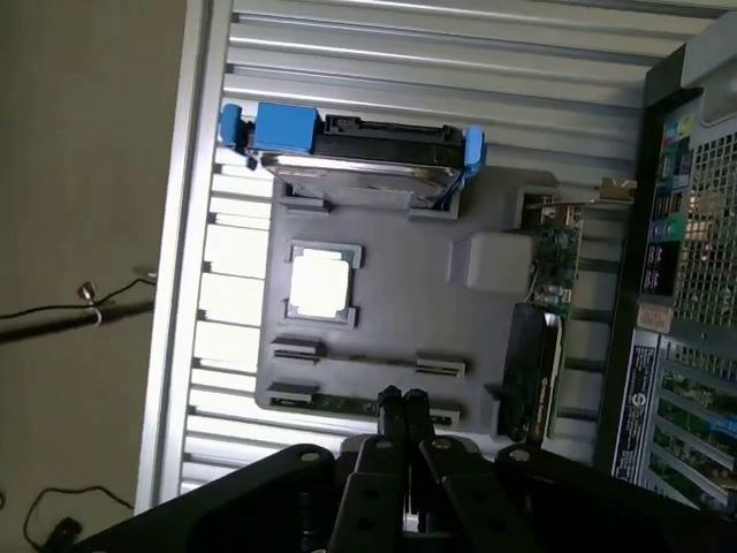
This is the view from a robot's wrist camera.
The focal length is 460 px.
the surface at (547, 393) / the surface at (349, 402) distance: 6 inches
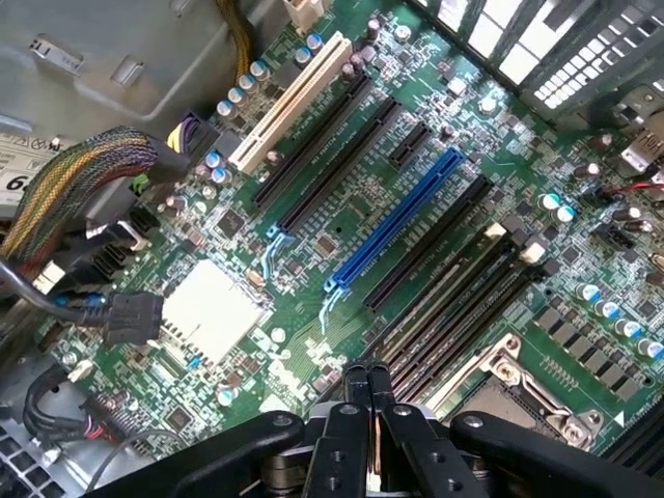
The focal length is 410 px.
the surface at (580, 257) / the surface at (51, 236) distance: 10 inches
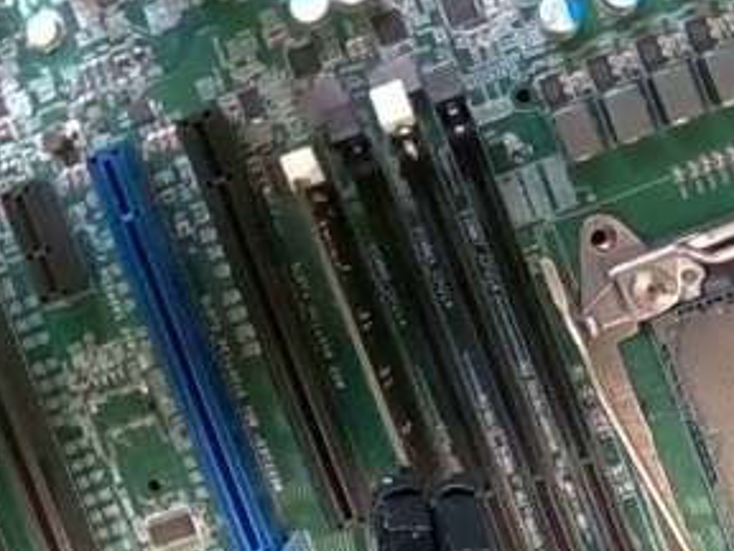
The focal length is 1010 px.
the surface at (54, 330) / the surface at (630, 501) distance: 5 inches
